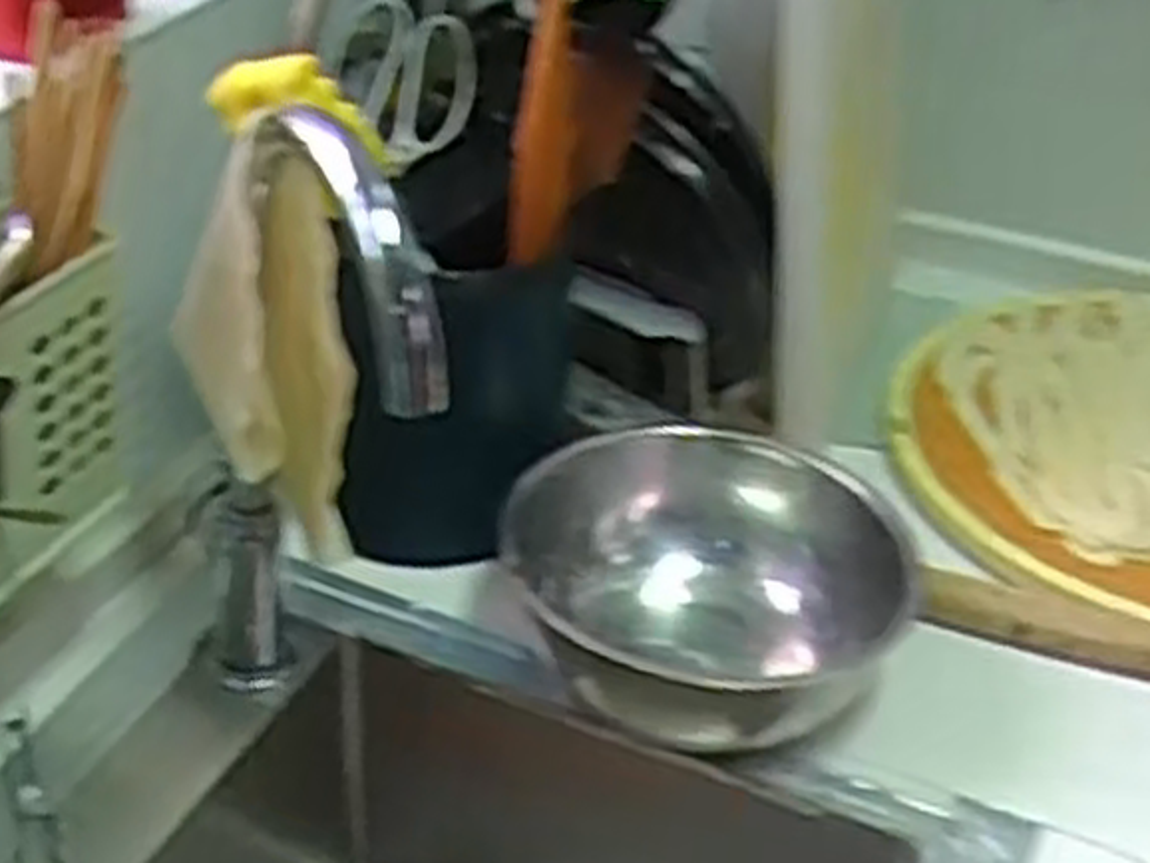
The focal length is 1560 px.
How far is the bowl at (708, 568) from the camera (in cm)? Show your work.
Endpoints: (502, 566), (918, 566)
True size ~ 24.4 cm
Apparent size = 918 - 502 = 416 px
Distance = focal length * true size / apparent size = 1560 * 24.4 / 416 = 91.5 cm
